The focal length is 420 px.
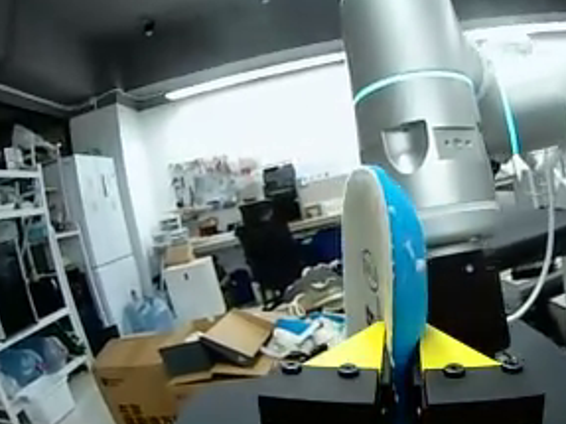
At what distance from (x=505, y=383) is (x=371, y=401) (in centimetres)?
3.0

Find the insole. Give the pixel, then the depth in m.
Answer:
(391, 245), 0.111 m

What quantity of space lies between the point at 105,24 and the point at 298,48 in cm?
236.8

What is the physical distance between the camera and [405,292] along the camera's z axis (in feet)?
0.354

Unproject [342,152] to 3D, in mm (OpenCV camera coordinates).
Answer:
(707, -714, 4963)

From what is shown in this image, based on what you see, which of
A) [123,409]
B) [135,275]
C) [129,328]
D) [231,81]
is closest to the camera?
[123,409]

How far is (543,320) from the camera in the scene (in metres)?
1.716

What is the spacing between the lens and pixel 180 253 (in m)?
4.386

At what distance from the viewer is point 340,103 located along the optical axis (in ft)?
16.228

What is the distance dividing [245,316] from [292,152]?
11.412ft

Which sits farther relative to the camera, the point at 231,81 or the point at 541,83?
the point at 231,81

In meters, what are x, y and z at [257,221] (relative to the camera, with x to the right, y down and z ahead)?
(-0.226, 0.086, 3.641)

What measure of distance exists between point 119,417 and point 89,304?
2.250m

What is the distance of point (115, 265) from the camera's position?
4.159m

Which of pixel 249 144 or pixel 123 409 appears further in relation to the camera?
pixel 249 144

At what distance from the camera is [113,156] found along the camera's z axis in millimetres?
4684

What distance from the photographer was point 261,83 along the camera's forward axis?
5.076 meters

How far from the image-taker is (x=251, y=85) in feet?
16.736
